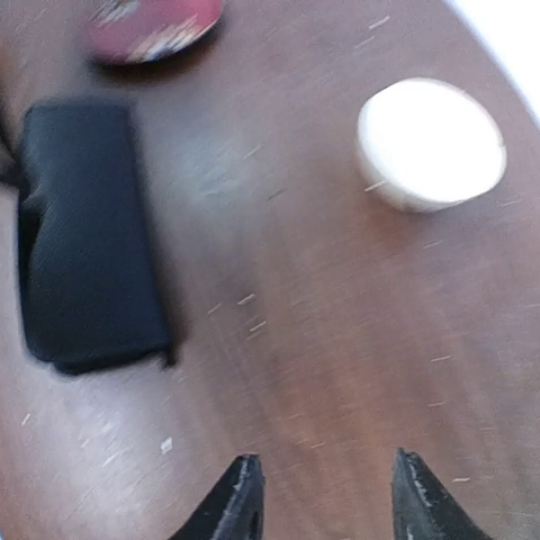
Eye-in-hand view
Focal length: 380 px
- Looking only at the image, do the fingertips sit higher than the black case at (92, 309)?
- No.
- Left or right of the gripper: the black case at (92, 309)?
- I'd say left.
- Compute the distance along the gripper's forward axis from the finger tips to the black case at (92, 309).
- Roughly 4.9 in.
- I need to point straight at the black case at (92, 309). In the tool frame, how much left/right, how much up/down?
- It's 5.9 in left and 1.0 in down.
